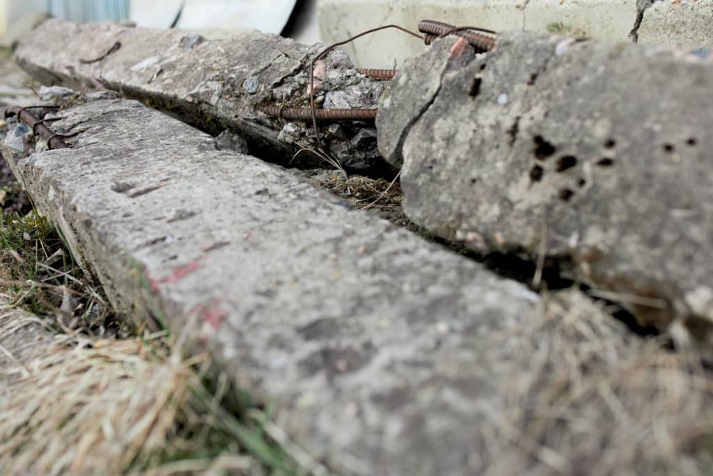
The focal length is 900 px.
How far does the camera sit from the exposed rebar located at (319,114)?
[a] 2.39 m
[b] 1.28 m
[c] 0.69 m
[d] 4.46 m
[b] 1.28 m
